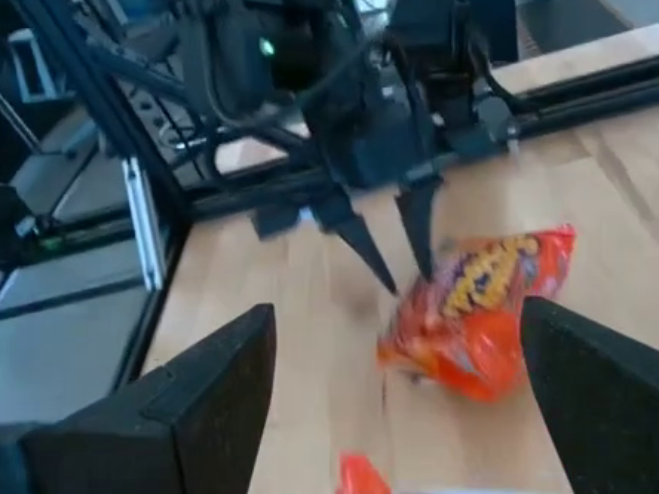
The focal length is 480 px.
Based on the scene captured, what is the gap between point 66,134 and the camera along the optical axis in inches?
124.19

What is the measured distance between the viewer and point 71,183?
301.1 cm

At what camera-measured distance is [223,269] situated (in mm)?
535

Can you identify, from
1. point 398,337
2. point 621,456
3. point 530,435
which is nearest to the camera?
point 621,456

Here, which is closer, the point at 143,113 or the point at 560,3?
the point at 143,113

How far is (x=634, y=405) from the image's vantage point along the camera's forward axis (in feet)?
0.221

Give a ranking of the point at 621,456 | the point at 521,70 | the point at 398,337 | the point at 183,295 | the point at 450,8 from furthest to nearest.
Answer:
the point at 521,70 > the point at 183,295 > the point at 450,8 > the point at 398,337 > the point at 621,456

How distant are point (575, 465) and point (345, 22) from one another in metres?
0.288

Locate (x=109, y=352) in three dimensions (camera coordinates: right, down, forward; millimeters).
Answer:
(-220, 105, 488)

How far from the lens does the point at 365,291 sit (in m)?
0.443

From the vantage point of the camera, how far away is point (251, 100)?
27.5 cm

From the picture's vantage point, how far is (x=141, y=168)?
0.565 meters

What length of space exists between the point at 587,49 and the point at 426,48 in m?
0.284

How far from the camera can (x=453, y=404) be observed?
33.6 centimetres

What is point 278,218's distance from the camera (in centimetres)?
33.2

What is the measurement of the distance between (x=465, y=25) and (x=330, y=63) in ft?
0.771

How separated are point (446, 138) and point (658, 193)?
204 mm

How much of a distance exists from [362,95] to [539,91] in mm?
348

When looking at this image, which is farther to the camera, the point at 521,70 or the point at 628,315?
the point at 521,70

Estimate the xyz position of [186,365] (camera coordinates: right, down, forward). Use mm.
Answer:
(-22, 18, 75)

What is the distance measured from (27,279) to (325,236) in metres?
0.410

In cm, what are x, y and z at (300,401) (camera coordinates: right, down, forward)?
(-2.2, 12.1, 37.7)

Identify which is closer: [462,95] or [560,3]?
[462,95]
